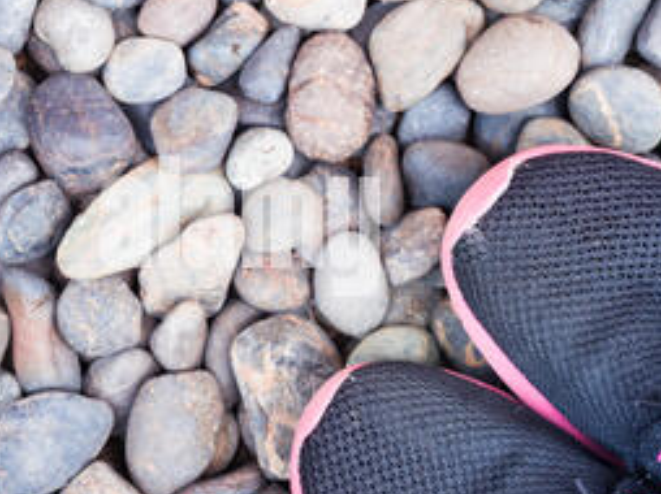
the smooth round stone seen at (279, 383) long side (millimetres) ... 53
